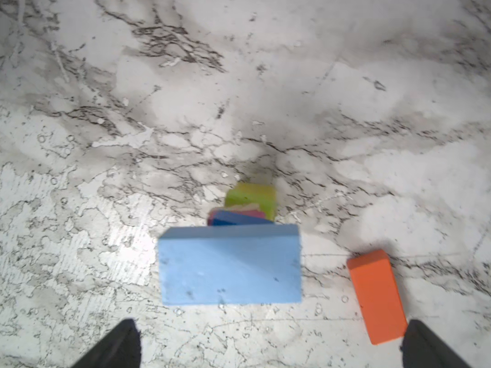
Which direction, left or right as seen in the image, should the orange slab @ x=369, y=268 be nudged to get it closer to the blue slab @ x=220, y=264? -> Left
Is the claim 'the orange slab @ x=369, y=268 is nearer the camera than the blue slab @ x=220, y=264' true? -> No
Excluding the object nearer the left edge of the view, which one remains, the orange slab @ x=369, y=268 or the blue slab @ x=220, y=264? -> The orange slab
